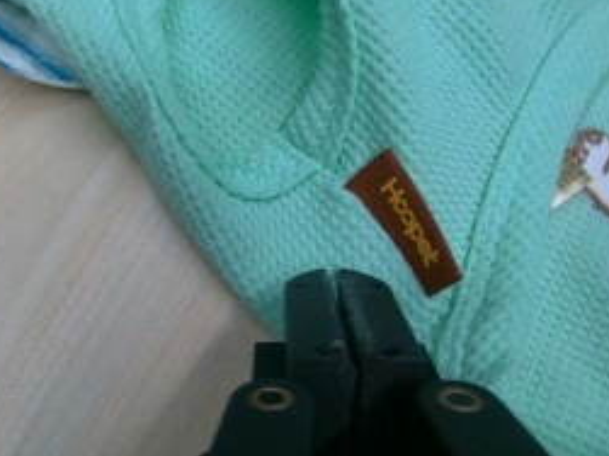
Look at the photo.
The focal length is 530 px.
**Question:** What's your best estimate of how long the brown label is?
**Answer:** 3.0 centimeters

